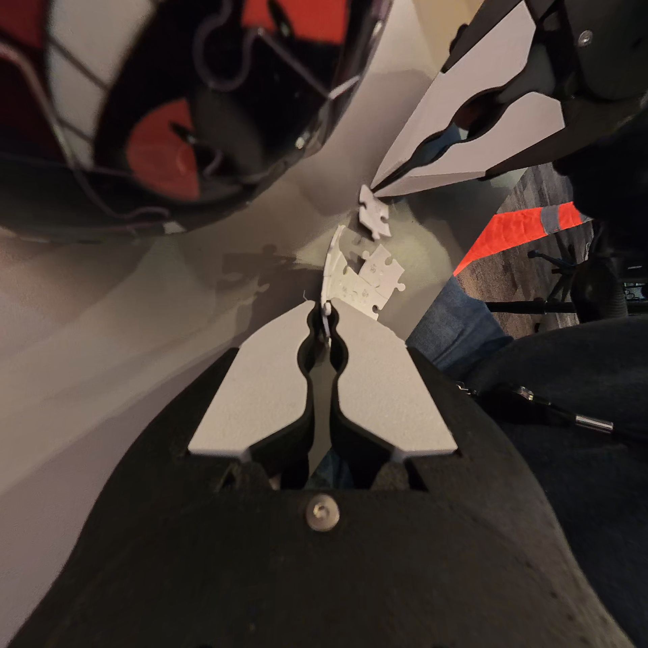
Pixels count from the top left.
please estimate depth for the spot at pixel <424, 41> Around 21.5 cm
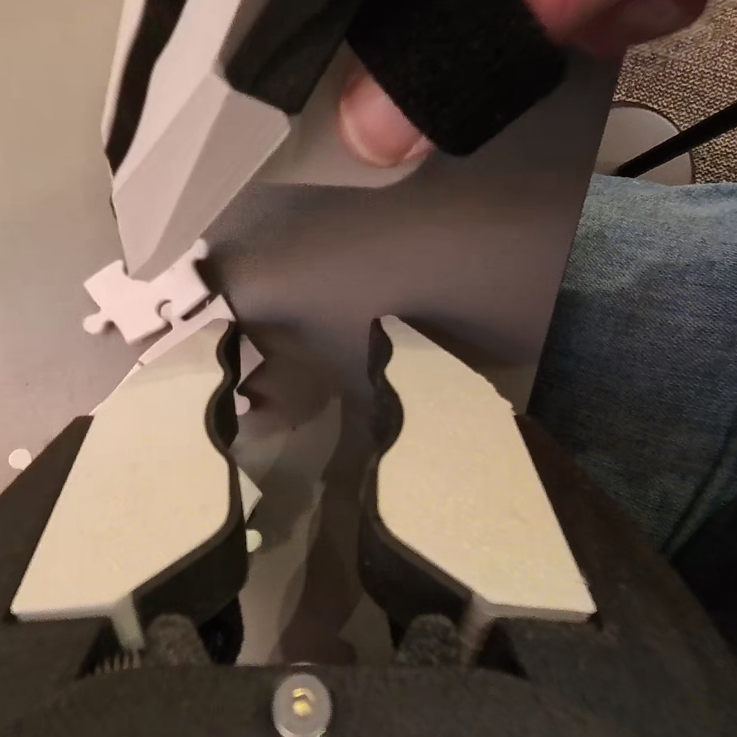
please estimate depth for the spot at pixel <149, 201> Around 9.2 cm
